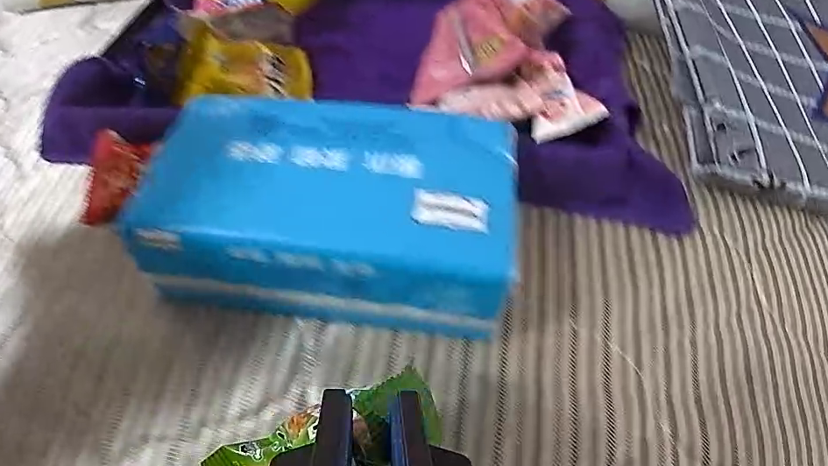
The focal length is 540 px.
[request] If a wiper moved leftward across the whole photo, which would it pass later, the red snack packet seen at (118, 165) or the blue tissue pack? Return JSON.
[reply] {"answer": "the red snack packet"}
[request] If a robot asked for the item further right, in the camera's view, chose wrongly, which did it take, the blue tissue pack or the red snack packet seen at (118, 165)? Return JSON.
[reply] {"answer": "the red snack packet"}
